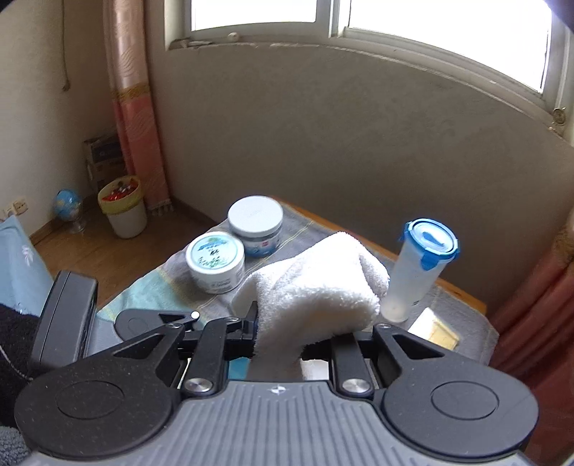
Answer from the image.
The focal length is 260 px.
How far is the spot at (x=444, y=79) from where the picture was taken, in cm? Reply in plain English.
From the viewpoint of this photo, the spot at (x=444, y=79) is 41.6 cm away.
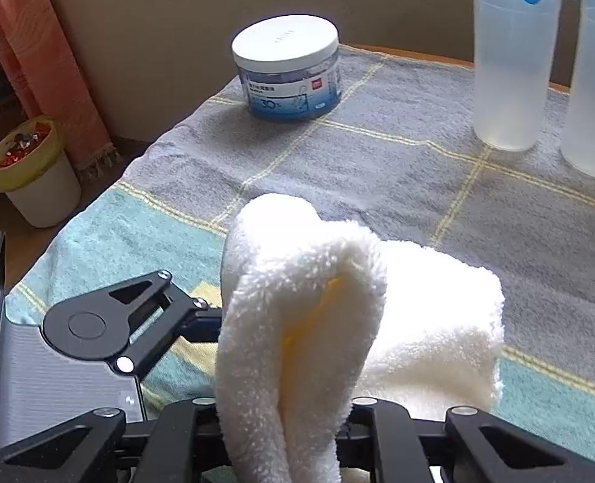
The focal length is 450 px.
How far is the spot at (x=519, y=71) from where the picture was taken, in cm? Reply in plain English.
From the viewpoint of this photo, the spot at (x=519, y=71) is 30.1 cm away.
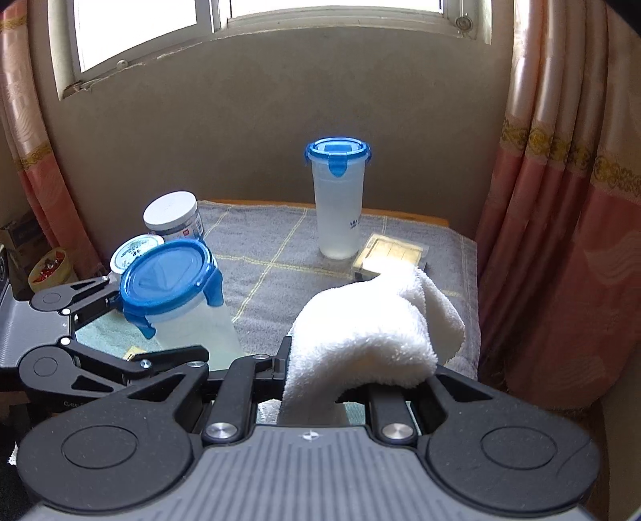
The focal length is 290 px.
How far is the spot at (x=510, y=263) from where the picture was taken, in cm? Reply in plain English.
From the viewpoint of this photo, the spot at (x=510, y=263) is 57.6 cm away.
